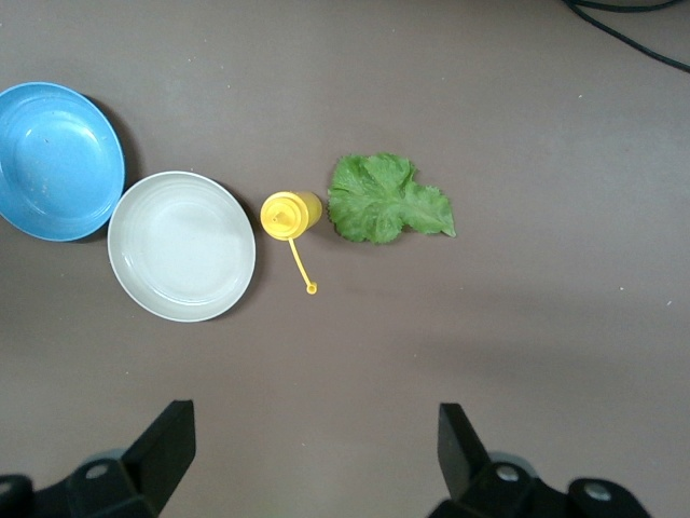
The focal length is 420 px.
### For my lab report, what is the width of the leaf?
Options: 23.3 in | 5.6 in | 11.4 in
5.6 in

